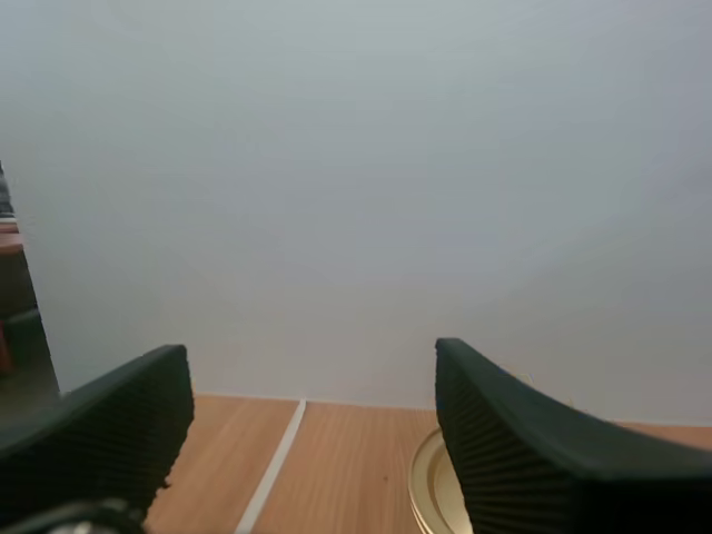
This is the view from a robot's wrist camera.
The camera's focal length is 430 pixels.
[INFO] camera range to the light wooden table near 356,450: 16.8 in
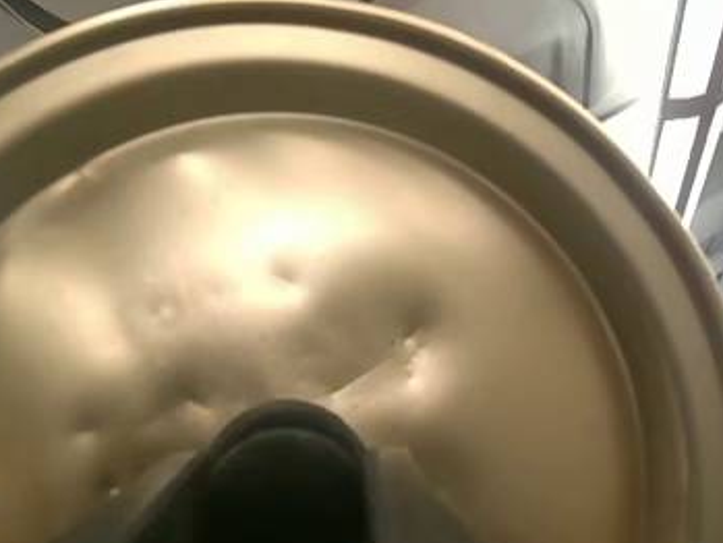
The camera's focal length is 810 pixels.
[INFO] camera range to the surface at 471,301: 5.9 in
